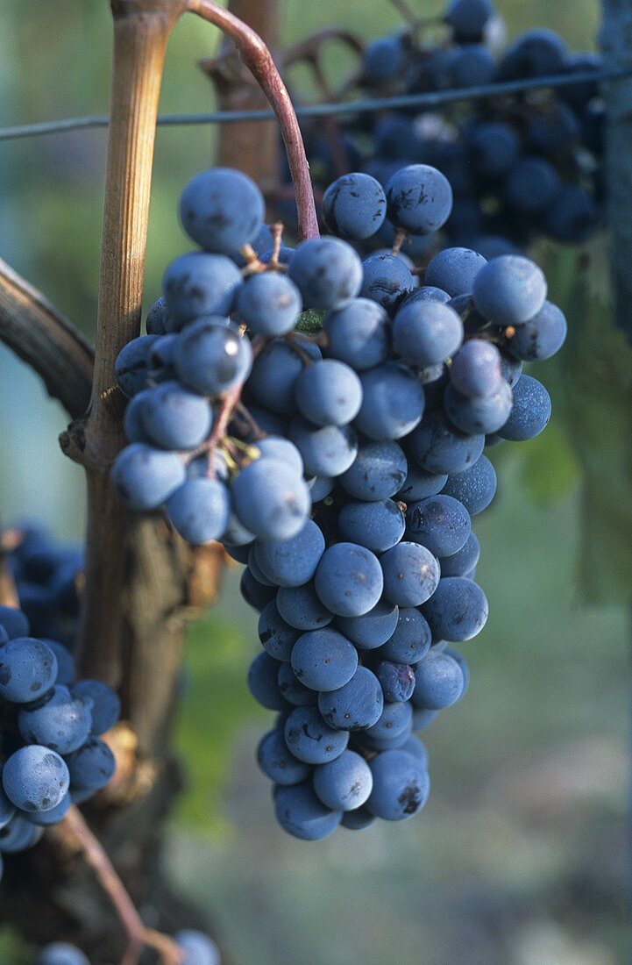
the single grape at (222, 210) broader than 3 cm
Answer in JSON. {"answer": false}
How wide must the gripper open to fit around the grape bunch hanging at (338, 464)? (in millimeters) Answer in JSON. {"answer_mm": 81}
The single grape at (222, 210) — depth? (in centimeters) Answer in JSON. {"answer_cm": 24.5}
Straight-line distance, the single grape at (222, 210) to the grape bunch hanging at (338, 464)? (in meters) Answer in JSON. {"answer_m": 0.050}
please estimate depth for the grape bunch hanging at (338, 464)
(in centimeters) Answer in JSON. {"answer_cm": 26.2}
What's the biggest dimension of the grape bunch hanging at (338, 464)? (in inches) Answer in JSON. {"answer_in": 4.6}
